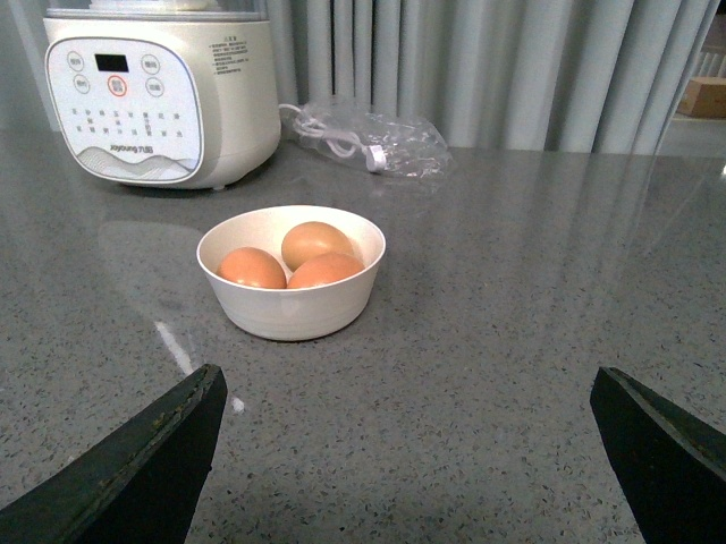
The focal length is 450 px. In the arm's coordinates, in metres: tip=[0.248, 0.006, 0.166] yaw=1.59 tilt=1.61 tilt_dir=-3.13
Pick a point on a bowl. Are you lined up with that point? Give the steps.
Bowl: at (276, 314)
Going straight down, the gripper lands: below the picture
Offset right in the picture ≈ -0.058 m
Offset up in the picture ≈ 0.137 m
Picture right, in the arm's axes = (cos(yaw), sin(yaw)) = (cos(1.59), sin(1.59)) = (-0.019, 1.000)
Picture up, in the arm's axes = (-sin(yaw), cos(yaw)) = (-1.000, -0.019)
Move = offset right × picture right + offset up × picture up = -0.058 × (-0.019, 1.000) + 0.137 × (-1.000, -0.019) = (-0.136, -0.061) m
Goal = tip + move = (0.248, 0.006) + (-0.136, -0.061) = (0.112, -0.055) m
Length of the move = √((-0.136)² + (-0.061)²) = 0.149 m
Lined up (within 0.02 m)? 0.149 ≥ 0.02, so no
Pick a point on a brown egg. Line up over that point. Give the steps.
Brown egg: at (251, 266)
Going straight down, the gripper lands: below the picture
Offset right in the picture ≈ -0.077 m
Offset up in the picture ≈ 0.165 m
Picture right, in the arm's axes = (cos(yaw), sin(yaw)) = (cos(1.59), sin(1.59)) = (-0.019, 1.000)
Picture up, in the arm's axes = (-sin(yaw), cos(yaw)) = (-1.000, -0.019)
Move = offset right × picture right + offset up × picture up = -0.077 × (-0.019, 1.000) + 0.165 × (-1.000, -0.019) = (-0.164, -0.080) m
Goal = tip + move = (0.248, 0.006) + (-0.164, -0.080) = (0.084, -0.074) m
Length of the move = √((-0.164)² + (-0.080)²) = 0.182 m
Lined up before moving (within 0.02 m)? 0.182 ≥ 0.02, so no
